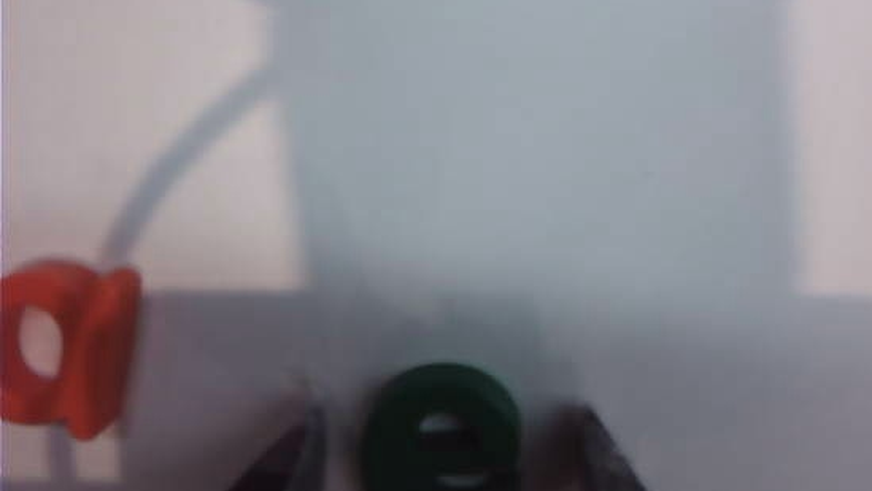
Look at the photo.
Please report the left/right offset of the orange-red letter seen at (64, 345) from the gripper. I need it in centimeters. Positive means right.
-5
